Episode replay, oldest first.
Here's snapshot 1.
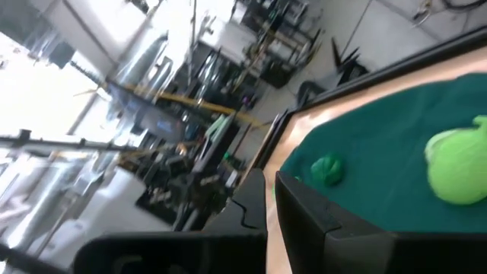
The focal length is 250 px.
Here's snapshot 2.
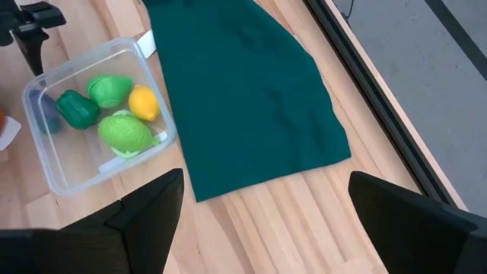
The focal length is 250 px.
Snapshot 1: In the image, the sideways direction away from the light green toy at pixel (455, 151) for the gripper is left.
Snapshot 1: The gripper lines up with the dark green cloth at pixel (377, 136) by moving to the right.
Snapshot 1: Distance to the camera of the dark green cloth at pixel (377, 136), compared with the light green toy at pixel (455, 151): farther.
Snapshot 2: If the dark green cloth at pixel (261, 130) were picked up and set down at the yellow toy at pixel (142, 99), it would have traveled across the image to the left.
